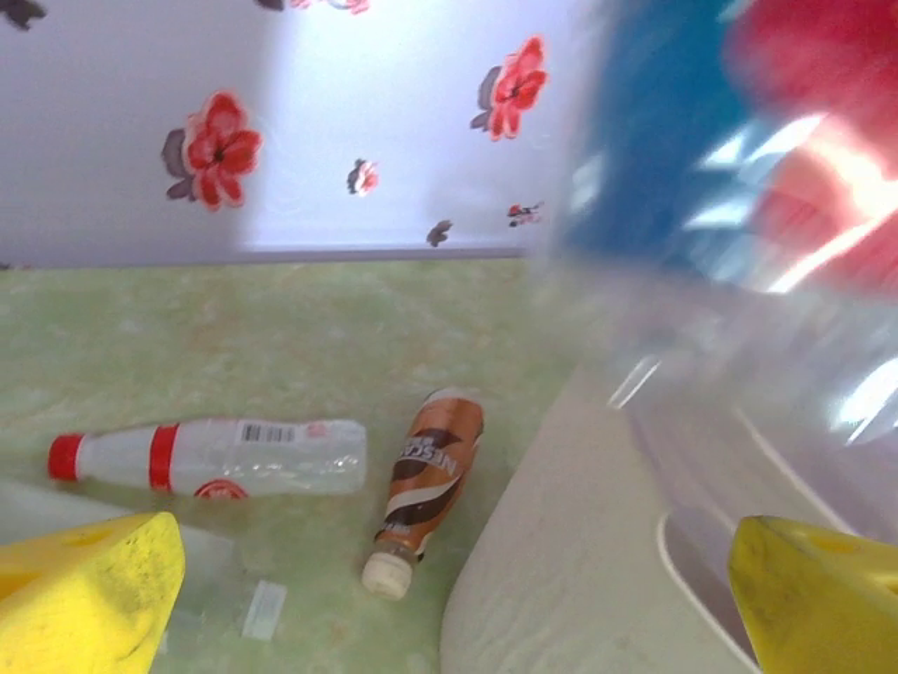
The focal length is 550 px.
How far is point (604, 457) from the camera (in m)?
0.206
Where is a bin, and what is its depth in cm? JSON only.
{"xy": [561, 562], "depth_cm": 22.7}
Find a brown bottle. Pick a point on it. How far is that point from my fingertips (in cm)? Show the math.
Where the fingertips would meet: pixel (455, 509), depth ≈ 9.5 cm
Brown bottle: pixel (428, 479), depth ≈ 40.3 cm
Forward = object depth − fingertip depth = 40.3 − 9.5 = 30.8 cm
Right of the fingertips ≈ -1.6 cm
Down from the fingertips ≈ 7.5 cm
Straight-line distance = √(forward² + right² + down²) = √(30.8² + (-1.6)² + 7.5²) = 31.7 cm
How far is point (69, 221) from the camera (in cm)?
50.2
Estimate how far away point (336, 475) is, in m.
0.390
